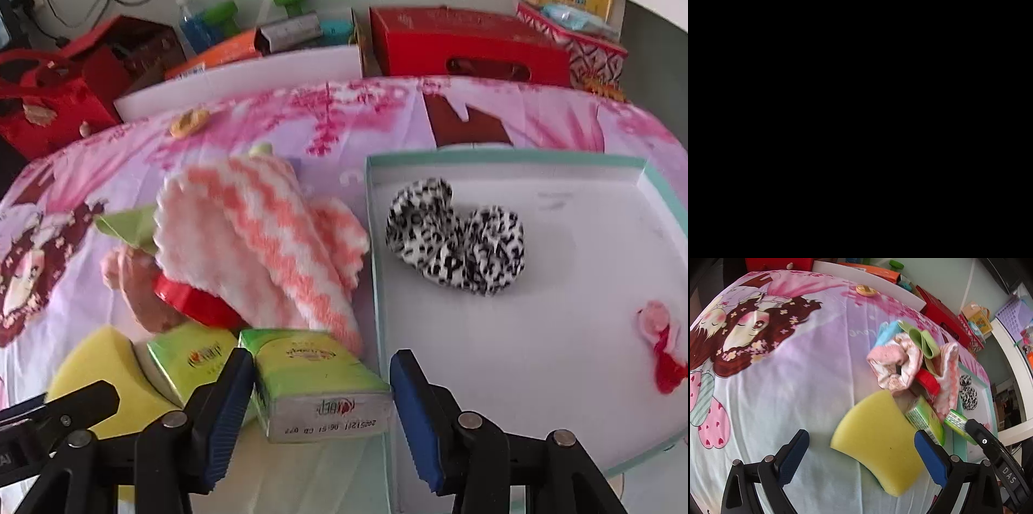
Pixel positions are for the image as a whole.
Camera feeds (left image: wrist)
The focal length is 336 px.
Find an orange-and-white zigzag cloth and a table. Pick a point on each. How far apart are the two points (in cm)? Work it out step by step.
Orange-and-white zigzag cloth: pixel (258, 233), depth ~ 17.1 cm
Table: pixel (557, 114), depth ~ 29.0 cm
Offset across the image ~ 35.6 cm
Depth offset = 29.0 - 17.1 = 11.9 cm
Total distance = sqrt(offset across the image**2 + depth offset**2) = sqrt(35.6**2 + 11.9**2) = 37.5 cm
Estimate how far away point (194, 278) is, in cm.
16.4
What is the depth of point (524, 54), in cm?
38.0
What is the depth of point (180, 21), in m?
0.540
